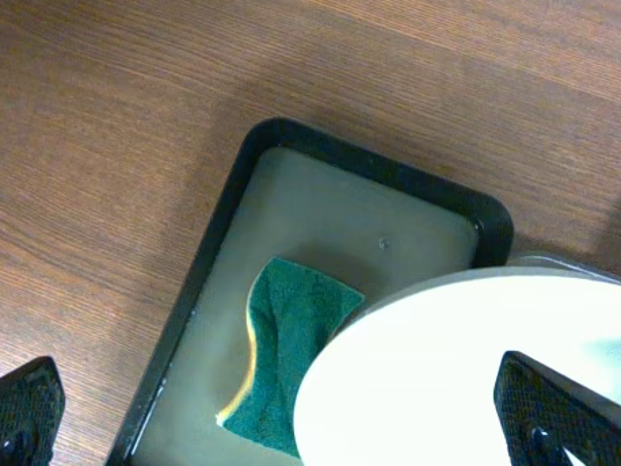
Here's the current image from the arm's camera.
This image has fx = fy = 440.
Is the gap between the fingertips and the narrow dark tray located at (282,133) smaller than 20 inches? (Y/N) Y
